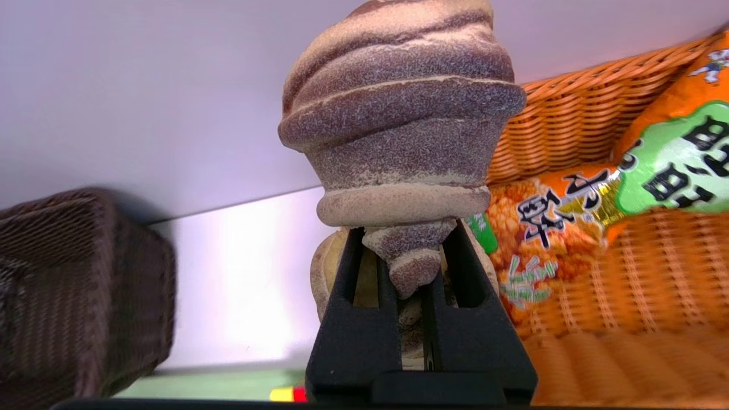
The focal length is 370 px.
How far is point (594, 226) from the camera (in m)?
0.205
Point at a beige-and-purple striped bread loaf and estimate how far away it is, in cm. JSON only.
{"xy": [403, 97], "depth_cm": 7.4}
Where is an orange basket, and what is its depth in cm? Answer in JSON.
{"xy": [626, 336], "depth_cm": 24.1}
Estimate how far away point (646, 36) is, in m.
0.207
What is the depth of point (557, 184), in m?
0.221
